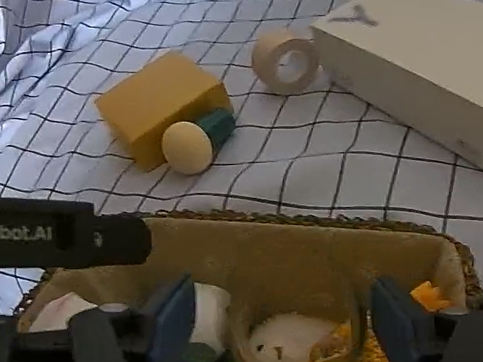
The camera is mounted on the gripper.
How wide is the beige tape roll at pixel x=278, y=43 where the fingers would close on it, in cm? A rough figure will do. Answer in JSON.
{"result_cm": 5}

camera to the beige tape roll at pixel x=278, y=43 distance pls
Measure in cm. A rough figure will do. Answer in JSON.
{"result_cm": 40}

